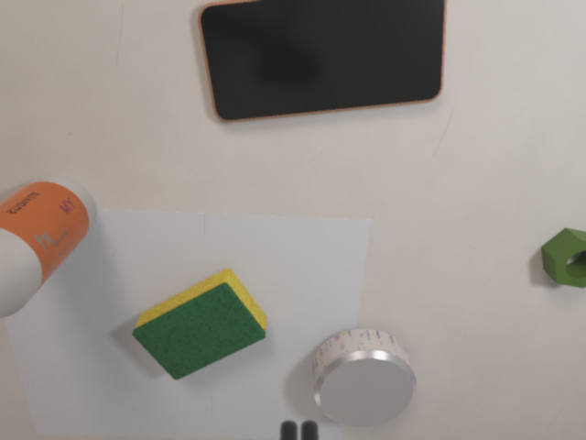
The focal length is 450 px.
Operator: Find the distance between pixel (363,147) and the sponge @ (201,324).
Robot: 18.0 cm
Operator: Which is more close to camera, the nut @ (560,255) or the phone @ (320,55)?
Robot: the phone
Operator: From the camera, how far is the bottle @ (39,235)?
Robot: 26.1 cm
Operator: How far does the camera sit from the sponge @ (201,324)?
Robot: 34.4 cm
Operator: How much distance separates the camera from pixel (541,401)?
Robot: 42.1 cm
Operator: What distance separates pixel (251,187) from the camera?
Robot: 32.5 cm
